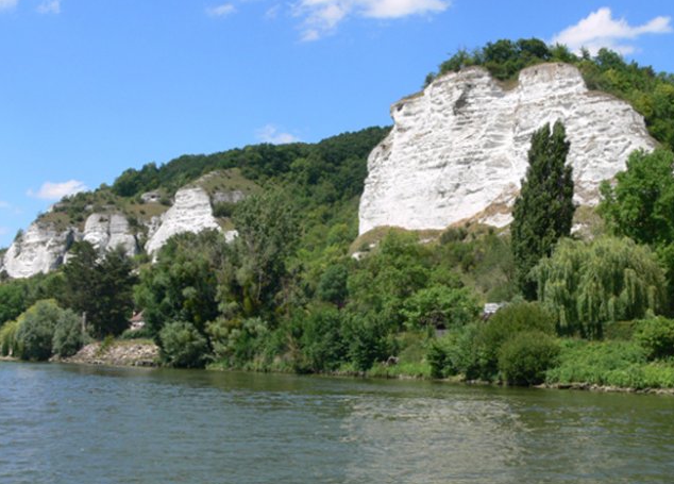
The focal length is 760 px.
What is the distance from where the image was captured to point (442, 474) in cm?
1347

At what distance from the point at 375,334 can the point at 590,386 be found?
47.5 ft

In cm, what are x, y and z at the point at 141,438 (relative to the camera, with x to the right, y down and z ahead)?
(-451, 455, 1780)

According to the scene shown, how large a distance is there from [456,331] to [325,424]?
66.1 feet

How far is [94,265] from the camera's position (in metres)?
71.1

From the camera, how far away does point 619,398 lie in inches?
1106

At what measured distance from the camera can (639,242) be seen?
40580 mm

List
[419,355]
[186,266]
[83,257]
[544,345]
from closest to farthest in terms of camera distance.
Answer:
[544,345], [419,355], [186,266], [83,257]

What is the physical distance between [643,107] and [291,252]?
38617 millimetres

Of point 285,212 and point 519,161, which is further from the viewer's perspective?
point 519,161

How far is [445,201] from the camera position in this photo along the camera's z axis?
78.4m

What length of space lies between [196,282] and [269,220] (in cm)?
674

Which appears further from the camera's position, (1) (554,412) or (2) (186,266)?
(2) (186,266)

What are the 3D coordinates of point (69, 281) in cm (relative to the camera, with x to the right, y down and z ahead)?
(-2447, 359, 7018)

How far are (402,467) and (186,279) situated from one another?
131 ft

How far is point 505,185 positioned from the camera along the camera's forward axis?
2959 inches

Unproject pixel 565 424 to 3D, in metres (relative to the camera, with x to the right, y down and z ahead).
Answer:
(5.95, 4.77, 19.93)

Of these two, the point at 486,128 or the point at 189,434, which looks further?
the point at 486,128

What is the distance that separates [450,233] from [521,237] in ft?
104

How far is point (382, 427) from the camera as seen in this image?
19.8 metres

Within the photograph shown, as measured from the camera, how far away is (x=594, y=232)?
4959cm

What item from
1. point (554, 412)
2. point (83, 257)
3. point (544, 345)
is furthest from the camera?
point (83, 257)

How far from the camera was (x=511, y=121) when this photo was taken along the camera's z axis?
7739 centimetres
